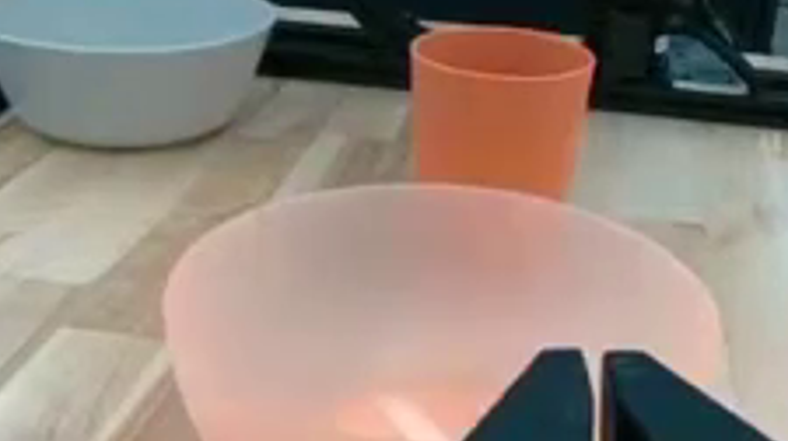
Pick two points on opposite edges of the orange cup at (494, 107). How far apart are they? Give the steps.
Actual size ≈ 7.4 cm
Edges: (414, 97), (581, 119)
Size in the image = √((581 − 414)² + (119 − 97)²) = 168 px
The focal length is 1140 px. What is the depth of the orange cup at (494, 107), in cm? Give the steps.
Depth = focal length × actual size ÷ size in the image = 1140 × 7.4 ÷ 168 = 50.2 cm
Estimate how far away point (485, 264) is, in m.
0.404
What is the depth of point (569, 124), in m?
0.507
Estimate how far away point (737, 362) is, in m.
0.462
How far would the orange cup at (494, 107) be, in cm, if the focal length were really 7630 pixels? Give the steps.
Depth = focal length × actual size ÷ size in the image = 7630 × 7.4 ÷ 168 = 336.1 cm
